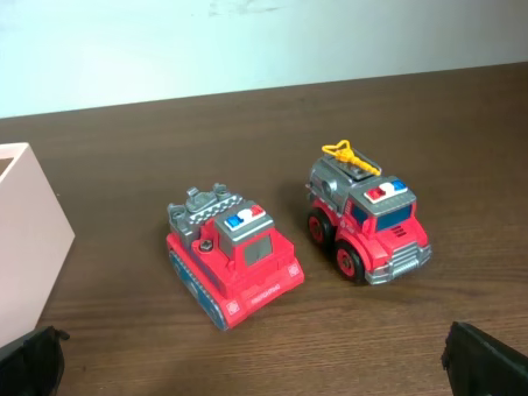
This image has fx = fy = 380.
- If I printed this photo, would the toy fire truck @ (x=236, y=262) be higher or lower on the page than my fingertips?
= higher
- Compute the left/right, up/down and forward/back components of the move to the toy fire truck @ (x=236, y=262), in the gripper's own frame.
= left by 0.6 centimetres, down by 5.8 centimetres, forward by 12.9 centimetres
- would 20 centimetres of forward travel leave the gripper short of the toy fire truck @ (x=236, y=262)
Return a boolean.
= false
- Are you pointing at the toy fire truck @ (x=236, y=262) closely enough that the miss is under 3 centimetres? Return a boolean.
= false
